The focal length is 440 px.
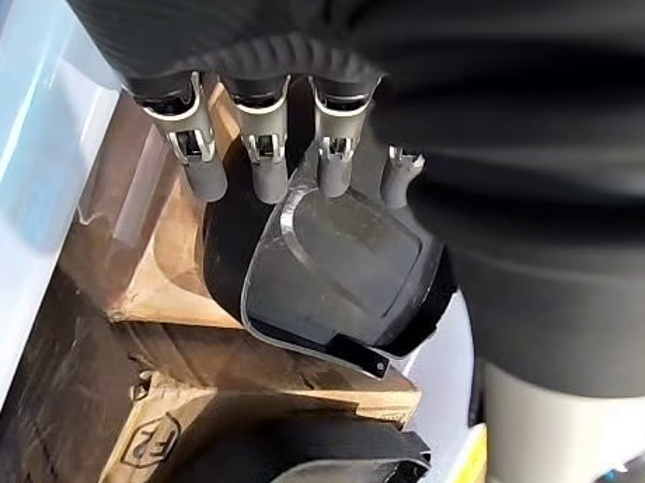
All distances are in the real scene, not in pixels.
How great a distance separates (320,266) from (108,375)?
170 mm

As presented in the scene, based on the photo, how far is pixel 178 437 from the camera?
0.807ft

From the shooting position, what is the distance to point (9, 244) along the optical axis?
0.383 ft

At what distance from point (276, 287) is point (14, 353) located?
0.199 meters

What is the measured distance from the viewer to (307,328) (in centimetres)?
34.7

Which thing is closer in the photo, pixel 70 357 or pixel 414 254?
pixel 70 357

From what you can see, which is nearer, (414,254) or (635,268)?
(635,268)

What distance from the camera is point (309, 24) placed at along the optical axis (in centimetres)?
6.8

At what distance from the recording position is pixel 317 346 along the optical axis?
0.343 meters

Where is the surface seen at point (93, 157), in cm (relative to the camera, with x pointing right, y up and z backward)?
(-6.6, 2.4, -12.6)

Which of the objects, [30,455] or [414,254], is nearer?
[30,455]

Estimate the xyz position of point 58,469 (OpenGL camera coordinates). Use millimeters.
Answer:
(-165, -143, -252)

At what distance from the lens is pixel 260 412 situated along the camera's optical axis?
29.1 centimetres

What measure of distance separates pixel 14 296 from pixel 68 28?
74mm

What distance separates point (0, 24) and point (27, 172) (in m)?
0.035

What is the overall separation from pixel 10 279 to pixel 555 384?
134 millimetres

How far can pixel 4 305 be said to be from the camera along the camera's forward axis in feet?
0.393

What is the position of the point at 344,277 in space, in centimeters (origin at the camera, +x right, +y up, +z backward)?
(1.8, -3.1, -36.9)

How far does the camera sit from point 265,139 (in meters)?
0.159

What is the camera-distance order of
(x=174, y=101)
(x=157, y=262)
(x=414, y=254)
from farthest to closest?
(x=414, y=254)
(x=157, y=262)
(x=174, y=101)

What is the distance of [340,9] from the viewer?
6.0 cm

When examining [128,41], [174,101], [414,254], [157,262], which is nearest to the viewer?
[128,41]

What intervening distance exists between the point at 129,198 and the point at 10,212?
0.134 m
